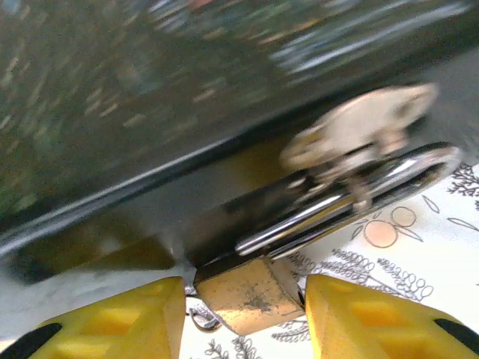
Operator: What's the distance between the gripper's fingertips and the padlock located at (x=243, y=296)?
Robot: 0.5 centimeters
